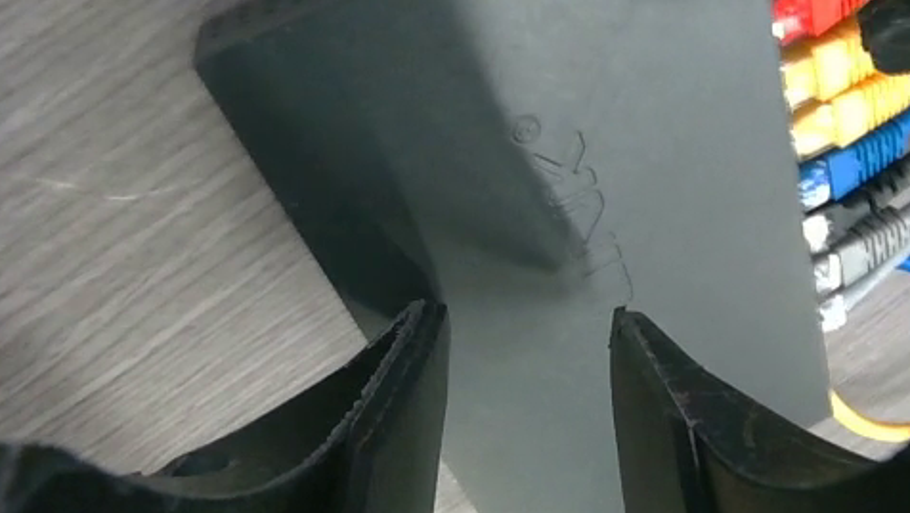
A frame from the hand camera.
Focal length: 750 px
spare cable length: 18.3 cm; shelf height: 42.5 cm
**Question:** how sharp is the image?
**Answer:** a bit soft and blurry

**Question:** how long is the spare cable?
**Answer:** 18.3 cm

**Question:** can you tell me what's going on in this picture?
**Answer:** a gripper's two dark jaws are over a flat dark grey box on a wood-grain surface, with some colourful cable plugs along its right side.

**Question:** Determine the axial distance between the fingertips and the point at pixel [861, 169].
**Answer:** 4.4 cm

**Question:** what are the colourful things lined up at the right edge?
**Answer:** network cable plugs

